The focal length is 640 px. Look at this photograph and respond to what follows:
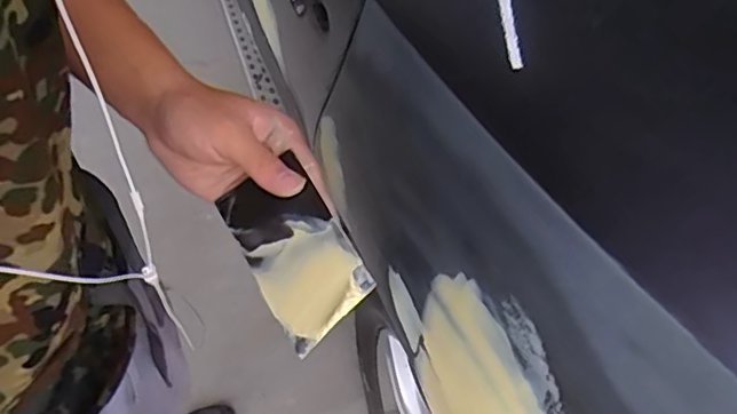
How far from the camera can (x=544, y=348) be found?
0.390 m

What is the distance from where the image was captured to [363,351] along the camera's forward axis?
1126mm

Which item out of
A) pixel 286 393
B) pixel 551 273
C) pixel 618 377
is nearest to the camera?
pixel 618 377

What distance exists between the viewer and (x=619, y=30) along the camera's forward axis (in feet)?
1.545

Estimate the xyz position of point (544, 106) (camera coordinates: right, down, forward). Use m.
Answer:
(0.159, -0.090, 0.577)

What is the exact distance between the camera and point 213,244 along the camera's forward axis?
1.476 meters

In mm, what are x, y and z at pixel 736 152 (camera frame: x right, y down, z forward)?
(246, -36, 428)

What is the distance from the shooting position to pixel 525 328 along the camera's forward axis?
40.3 cm

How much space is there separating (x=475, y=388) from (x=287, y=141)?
22.3cm

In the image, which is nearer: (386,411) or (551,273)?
(551,273)

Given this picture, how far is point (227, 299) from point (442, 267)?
104.0 centimetres

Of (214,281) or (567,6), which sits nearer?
(567,6)

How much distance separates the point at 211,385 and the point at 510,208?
110.0cm

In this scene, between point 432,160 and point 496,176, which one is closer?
point 496,176

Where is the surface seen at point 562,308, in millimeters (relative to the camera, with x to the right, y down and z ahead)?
(112, 58, 367)

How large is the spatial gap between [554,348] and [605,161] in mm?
223

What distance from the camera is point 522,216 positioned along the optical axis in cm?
38.9

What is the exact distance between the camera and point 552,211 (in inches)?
14.39

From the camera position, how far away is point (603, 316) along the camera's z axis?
1.112ft

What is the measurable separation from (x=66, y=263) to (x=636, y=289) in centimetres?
32.8

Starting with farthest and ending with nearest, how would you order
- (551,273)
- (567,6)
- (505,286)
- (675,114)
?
1. (567,6)
2. (675,114)
3. (505,286)
4. (551,273)

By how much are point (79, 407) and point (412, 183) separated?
0.321 metres

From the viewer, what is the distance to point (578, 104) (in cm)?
54.4
